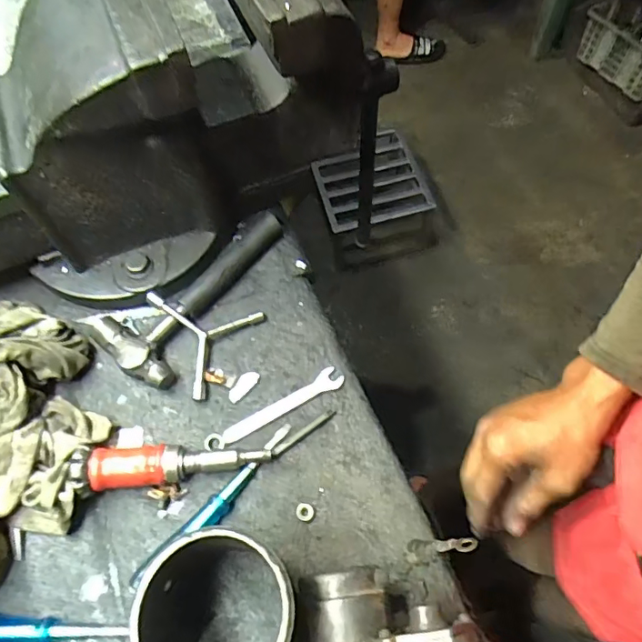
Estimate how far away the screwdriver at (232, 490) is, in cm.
48.5
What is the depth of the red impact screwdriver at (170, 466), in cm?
48.9
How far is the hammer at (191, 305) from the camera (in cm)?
58.2
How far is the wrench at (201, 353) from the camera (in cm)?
54.4
